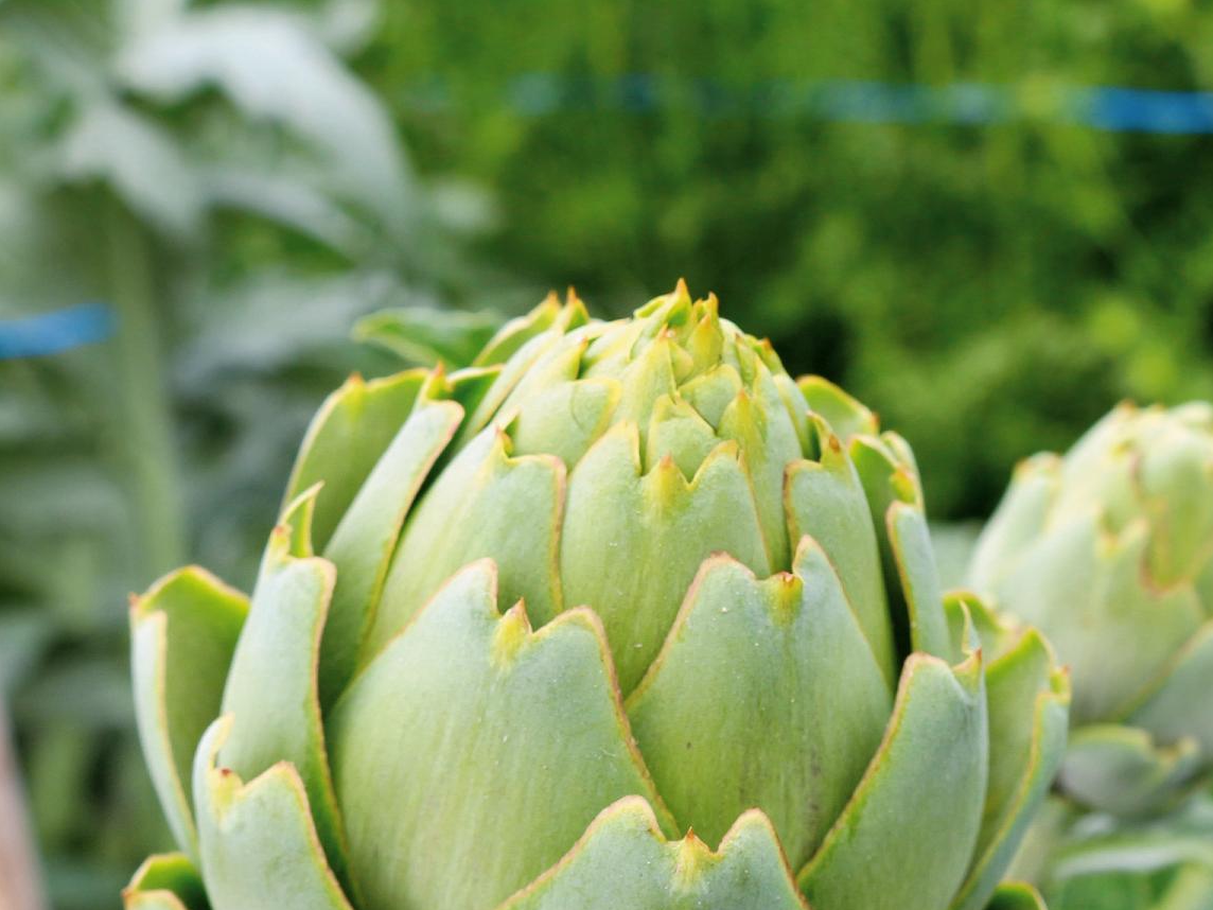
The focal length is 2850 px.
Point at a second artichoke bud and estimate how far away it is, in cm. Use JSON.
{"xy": [1144, 598], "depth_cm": 40.9}
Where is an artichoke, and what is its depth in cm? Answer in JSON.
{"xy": [592, 774], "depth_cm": 32.5}
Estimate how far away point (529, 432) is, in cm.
33.4
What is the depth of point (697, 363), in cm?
33.1
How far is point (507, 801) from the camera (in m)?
0.33
